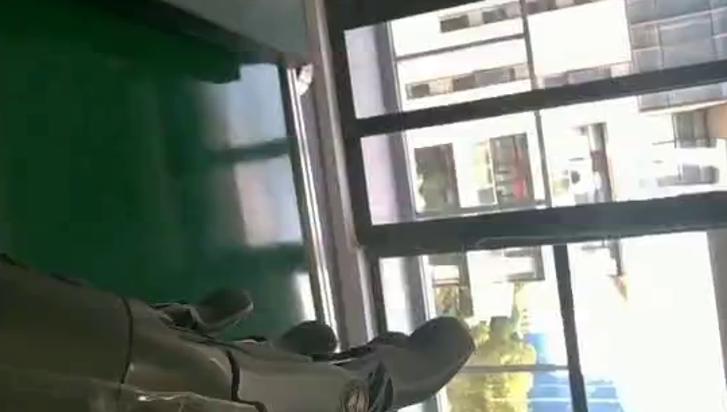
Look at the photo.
Along the viewing direction, how far away is the surface at (350, 26)? Tell me briefly.
The distance between the lens and the surface at (350, 26) is 2.8 meters.
What depth would a depth sensor at the camera report for the surface at (599, 321)? Tell me briefly.
Seen from the camera, the surface at (599, 321) lies at a depth of 2.7 meters.
How much distance separates the camera from the surface at (645, 306)? Tell me briefly.
The distance from the camera to the surface at (645, 306) is 2.6 meters.
distance the surface at (314, 132) and the surface at (599, 321)
Tell me briefly.
The distance of the surface at (314, 132) from the surface at (599, 321) is about 1.5 meters.
